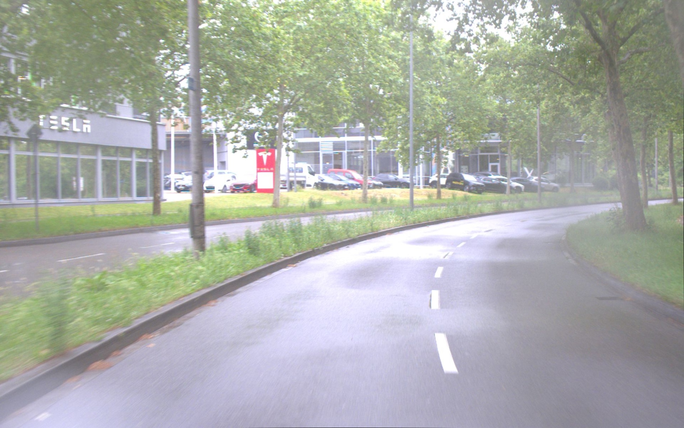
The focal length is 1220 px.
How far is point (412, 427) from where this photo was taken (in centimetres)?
781

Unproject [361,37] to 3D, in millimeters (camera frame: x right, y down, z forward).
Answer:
(1105, -8864, 63535)

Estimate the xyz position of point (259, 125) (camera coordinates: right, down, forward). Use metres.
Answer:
(-4.32, -4.53, 66.07)

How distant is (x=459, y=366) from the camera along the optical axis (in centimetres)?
1064

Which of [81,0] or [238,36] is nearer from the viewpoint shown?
[81,0]

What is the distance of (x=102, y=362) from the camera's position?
10251 mm

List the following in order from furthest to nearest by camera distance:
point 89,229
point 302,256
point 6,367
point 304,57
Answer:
point 304,57
point 89,229
point 302,256
point 6,367

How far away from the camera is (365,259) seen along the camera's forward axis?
84.4 ft

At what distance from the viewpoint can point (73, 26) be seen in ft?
150

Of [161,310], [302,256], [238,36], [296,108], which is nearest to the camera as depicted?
[161,310]

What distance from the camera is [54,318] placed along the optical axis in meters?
11.2

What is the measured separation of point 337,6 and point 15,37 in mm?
27293

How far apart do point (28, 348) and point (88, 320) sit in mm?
1859

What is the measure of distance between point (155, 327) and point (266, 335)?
123 centimetres

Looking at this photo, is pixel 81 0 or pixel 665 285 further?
pixel 81 0

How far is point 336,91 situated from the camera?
67.3 meters

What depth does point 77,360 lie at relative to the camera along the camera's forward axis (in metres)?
9.70

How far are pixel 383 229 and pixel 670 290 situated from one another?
75.9 feet

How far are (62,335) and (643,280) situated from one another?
38.1ft

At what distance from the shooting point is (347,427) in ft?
25.5

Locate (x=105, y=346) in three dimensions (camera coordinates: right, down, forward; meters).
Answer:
(-2.03, 1.18, 10.60)

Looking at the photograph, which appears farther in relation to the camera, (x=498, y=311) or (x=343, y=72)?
(x=343, y=72)

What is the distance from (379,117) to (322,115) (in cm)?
1046
